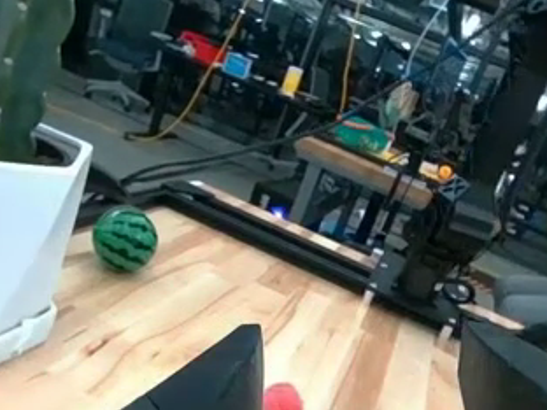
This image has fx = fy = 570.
Seen from the camera, the surface at column 56, row 39 lies at a depth of 14 in.
Going straight from the surface at column 502, row 149 to the surface at column 348, row 42 covers 156 in.
From the look of it, the surface at column 213, row 388 is 3 in from the camera.
Between the surface at column 348, row 42 and the surface at column 44, row 67, the one that comes first in depth is the surface at column 44, row 67.
In this image, the depth of the surface at column 502, row 149 is roughly 26 in.
Depth-wise, of the surface at column 11, row 339 and the surface at column 416, row 46, the nearer is the surface at column 11, row 339.
